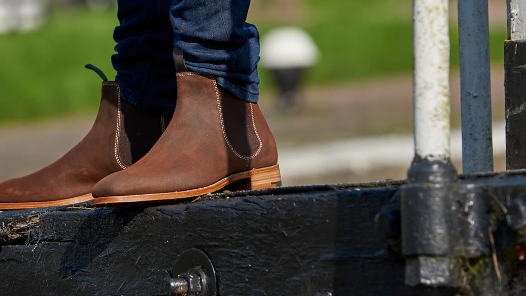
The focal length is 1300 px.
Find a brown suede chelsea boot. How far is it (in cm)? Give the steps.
Position in the image: (200, 150)
Edge pixels: (91, 202), (265, 119)
Apparent size = √((265 − 91)² + (202 − 119)²) = 193 px
Actual size ≈ 27.2 cm
Distance from the camera = focal length × actual size ÷ apparent size = 1300 × 27.2 ÷ 193 = 183.2 cm
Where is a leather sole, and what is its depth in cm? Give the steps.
Position in the image: (235, 178)
Edge pixels: (92, 205), (280, 176)
Apparent size = √((280 − 92)² + (205 − 176)²) = 190 px
Actual size ≈ 27.6 cm
Distance from the camera = focal length × actual size ÷ apparent size = 1300 × 27.6 ÷ 190 = 188.8 cm
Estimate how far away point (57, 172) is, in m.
2.006
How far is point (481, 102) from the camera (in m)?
1.936
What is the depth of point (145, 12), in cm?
200.8
